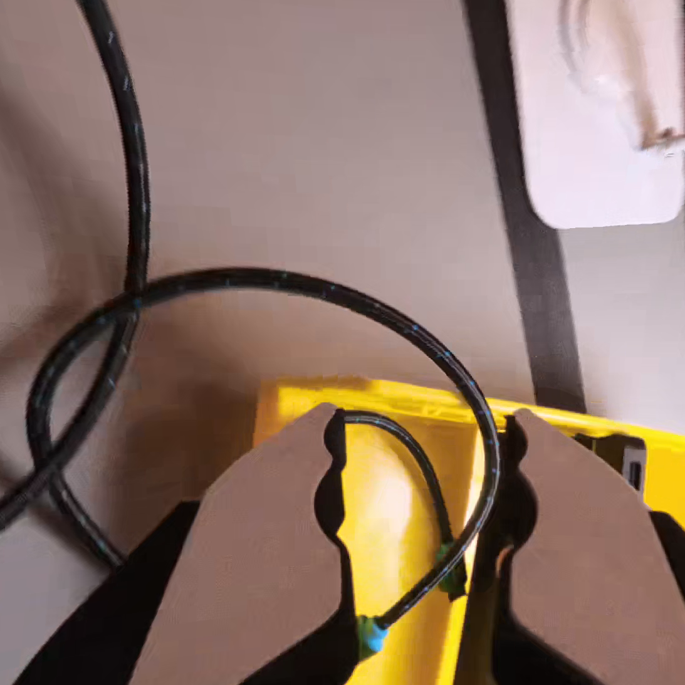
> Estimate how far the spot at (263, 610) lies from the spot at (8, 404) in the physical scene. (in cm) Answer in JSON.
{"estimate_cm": 18.9}
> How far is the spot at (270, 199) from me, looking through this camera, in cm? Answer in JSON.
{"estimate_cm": 26.6}
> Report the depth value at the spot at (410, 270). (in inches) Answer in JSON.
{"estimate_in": 11.6}
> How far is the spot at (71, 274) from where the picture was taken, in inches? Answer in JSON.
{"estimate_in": 9.1}
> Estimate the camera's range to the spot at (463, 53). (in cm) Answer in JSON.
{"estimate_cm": 31.6}
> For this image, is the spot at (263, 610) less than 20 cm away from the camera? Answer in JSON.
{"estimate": true}
